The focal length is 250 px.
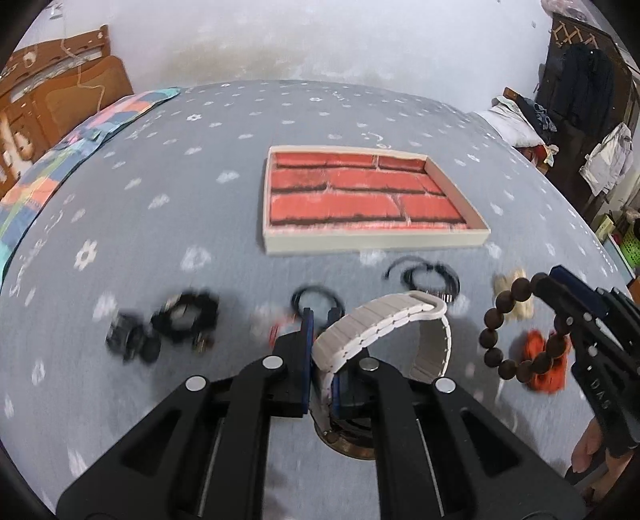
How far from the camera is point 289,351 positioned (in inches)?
3.45

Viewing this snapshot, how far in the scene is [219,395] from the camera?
66mm

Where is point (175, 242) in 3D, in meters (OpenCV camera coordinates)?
(-0.190, -0.017, 0.288)

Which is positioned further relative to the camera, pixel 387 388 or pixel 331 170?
pixel 331 170

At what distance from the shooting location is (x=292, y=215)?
340 mm

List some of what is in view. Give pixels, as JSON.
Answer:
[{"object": "dark wooden rack", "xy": [568, 32]}]

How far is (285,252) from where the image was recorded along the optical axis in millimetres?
294

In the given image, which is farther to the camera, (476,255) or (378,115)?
(378,115)

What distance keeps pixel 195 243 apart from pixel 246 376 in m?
0.266

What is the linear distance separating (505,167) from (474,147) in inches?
5.60

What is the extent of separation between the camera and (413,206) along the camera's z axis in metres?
0.385

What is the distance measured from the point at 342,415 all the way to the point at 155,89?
67.90 inches

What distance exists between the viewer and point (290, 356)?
8.5 cm

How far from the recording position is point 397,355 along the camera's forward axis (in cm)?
21.4

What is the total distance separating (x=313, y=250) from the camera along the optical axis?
0.299m

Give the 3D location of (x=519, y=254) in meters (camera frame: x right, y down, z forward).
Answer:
(0.351, -0.001, 0.332)

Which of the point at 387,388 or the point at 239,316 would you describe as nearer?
the point at 387,388

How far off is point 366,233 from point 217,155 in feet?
1.203
